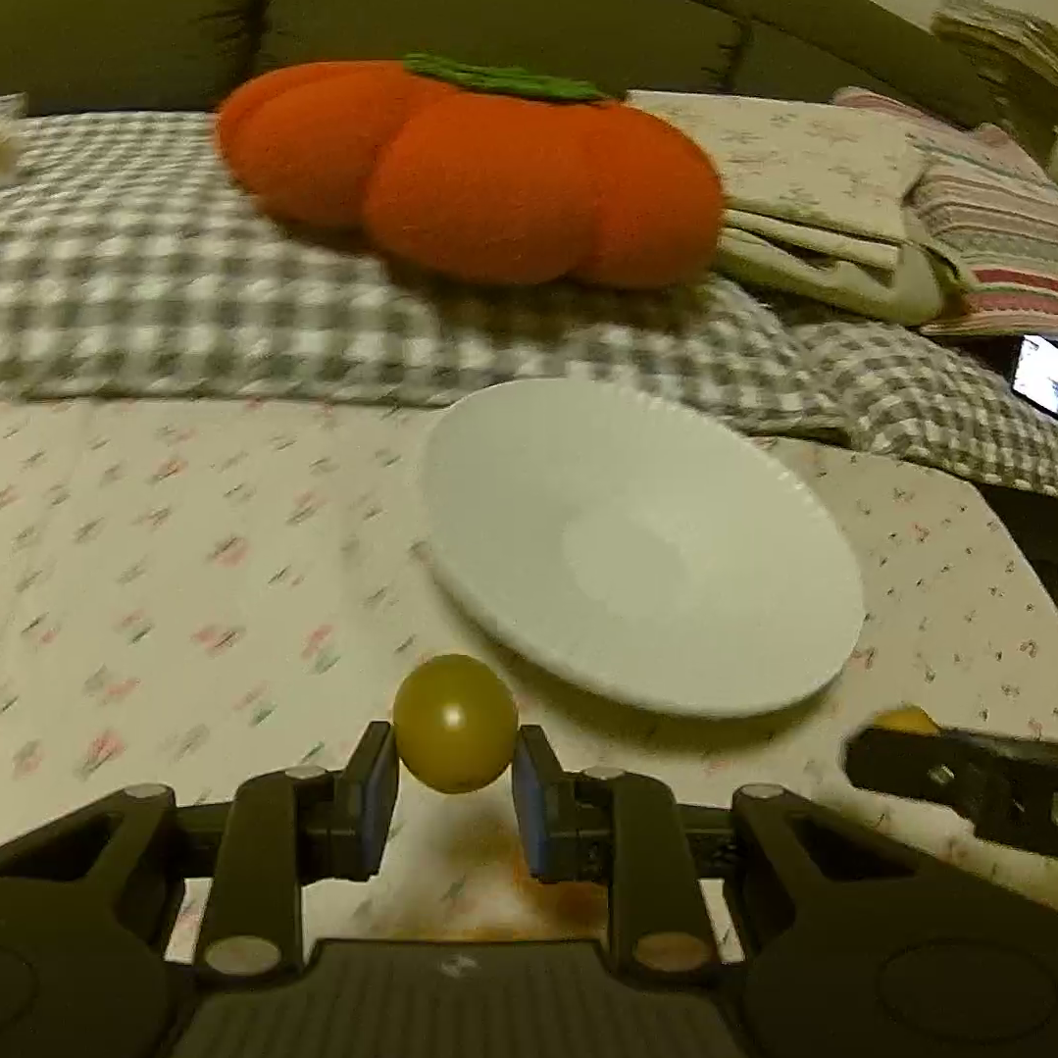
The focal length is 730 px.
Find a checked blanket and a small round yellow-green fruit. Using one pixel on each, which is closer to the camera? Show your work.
Checked blanket: pixel (75, 274), depth ≈ 35.2 cm
Small round yellow-green fruit: pixel (454, 725), depth ≈ 14.9 cm
Compare the depths: 14.9 < 35.2
Answer: small round yellow-green fruit
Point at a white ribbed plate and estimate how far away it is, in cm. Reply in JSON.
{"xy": [663, 499], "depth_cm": 36.8}
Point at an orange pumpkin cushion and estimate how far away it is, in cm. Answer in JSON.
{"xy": [477, 176], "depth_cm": 35.0}
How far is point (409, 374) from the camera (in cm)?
38.9
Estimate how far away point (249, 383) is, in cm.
37.2
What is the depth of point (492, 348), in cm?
40.5
